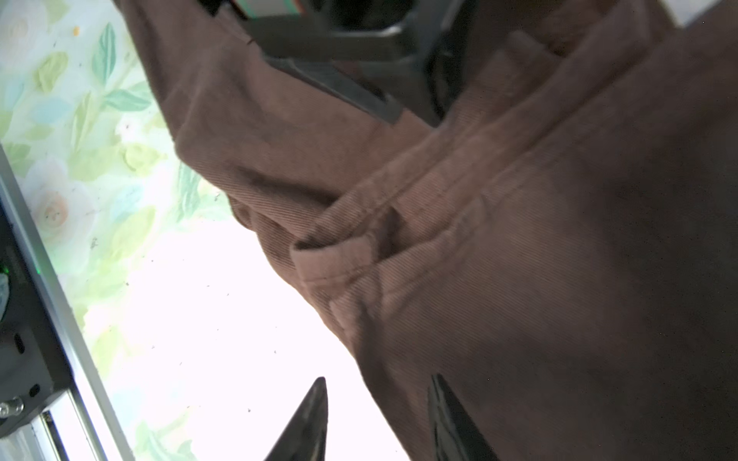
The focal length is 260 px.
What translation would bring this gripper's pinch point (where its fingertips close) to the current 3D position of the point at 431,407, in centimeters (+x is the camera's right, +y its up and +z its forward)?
(2.4, -1.1, 0.6)

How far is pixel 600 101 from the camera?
0.116 meters

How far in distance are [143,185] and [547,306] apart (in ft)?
0.883

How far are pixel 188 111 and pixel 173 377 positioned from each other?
6.53 inches

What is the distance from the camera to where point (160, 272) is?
0.184m

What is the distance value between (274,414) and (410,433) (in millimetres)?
90

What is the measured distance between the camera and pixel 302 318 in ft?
0.533

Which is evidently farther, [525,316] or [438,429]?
[525,316]

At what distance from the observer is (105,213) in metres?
0.197

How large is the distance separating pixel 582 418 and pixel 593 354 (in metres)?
0.026

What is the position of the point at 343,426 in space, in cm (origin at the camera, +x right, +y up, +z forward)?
(-1.8, -10.6, 15.5)

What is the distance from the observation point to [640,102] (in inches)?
4.47

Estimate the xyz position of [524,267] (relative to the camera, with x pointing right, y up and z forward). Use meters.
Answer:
(0.070, -0.013, 0.120)

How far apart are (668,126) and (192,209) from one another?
0.266 metres

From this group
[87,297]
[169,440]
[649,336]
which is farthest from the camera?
[87,297]

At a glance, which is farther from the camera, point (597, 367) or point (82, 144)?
point (82, 144)

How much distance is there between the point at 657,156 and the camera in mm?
112

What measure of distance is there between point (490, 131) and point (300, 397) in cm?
17.5

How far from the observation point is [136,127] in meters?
0.197

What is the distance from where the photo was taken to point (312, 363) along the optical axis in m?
0.160

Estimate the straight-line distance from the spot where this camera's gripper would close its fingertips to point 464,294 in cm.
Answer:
5.9

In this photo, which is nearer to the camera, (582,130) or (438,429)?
(438,429)

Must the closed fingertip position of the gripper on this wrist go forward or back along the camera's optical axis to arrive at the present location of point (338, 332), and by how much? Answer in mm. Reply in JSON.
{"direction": "forward", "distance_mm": 46}

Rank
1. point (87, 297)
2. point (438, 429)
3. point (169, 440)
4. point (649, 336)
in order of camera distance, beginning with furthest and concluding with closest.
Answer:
point (87, 297) → point (169, 440) → point (649, 336) → point (438, 429)

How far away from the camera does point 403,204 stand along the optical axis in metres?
0.130

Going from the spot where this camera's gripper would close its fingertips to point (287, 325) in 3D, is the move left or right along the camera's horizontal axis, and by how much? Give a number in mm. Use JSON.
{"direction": "left", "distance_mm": 53}

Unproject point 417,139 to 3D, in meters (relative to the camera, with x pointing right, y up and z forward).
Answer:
(0.023, 0.047, 0.132)
